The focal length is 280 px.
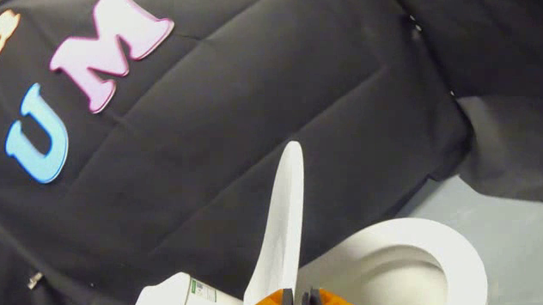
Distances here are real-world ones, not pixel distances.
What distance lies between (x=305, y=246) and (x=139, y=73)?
78.4cm

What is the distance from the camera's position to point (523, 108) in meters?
0.552

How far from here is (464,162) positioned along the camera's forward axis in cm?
88.6

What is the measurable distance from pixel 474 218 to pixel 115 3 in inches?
52.17

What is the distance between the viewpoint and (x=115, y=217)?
801 mm

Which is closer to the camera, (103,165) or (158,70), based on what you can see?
(158,70)

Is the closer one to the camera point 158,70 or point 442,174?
point 158,70

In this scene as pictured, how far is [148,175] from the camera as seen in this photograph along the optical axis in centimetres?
75.7

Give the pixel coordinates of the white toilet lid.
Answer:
[283, 223]

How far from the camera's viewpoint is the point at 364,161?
2.567ft

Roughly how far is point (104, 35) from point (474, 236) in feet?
4.221

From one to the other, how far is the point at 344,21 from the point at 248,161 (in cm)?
49.9

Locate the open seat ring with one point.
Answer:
(454, 275)

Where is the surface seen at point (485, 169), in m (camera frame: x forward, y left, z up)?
(0.797, -0.759, -0.047)

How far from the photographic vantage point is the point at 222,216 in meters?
0.812

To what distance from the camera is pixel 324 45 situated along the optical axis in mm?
663

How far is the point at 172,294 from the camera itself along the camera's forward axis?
471 millimetres

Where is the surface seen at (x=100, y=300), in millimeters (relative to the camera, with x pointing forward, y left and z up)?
(897, 782, -698)
